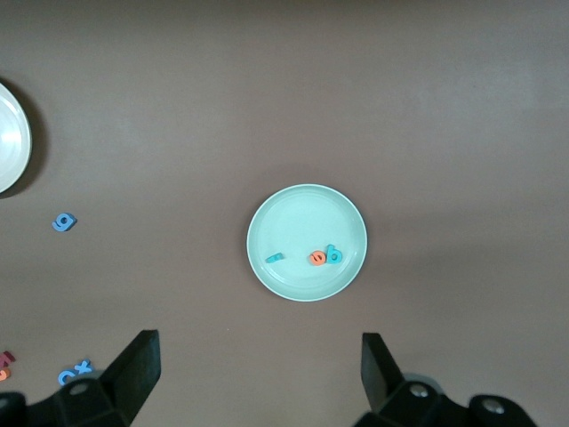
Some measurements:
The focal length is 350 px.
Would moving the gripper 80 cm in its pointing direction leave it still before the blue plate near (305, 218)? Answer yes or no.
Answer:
no
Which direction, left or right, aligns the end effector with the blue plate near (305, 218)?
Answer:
right
